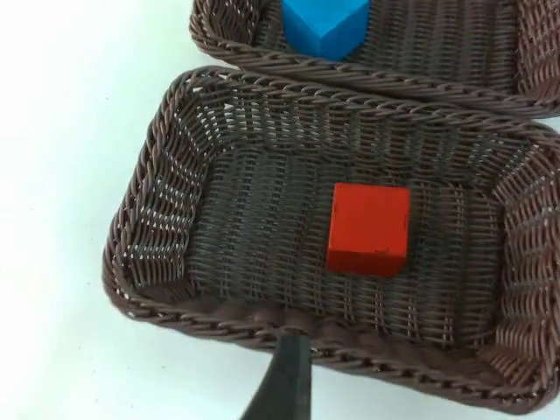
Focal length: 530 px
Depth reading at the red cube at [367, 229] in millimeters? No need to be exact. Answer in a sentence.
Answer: The depth of the red cube at [367, 229] is 341 mm.
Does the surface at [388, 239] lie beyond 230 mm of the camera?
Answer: yes
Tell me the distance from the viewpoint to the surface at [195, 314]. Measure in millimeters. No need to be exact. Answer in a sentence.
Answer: Relative to the camera, the surface at [195, 314] sits at a depth of 328 mm.
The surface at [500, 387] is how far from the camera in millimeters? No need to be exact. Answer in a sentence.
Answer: The camera is separated from the surface at [500, 387] by 309 mm.
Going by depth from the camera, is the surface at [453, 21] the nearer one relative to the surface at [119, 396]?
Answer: no
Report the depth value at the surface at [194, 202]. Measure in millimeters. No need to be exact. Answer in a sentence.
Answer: The surface at [194, 202] sits 404 mm from the camera.
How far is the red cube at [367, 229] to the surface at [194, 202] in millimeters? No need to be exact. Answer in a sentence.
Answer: Measured point to point, the red cube at [367, 229] and the surface at [194, 202] are 138 mm apart.
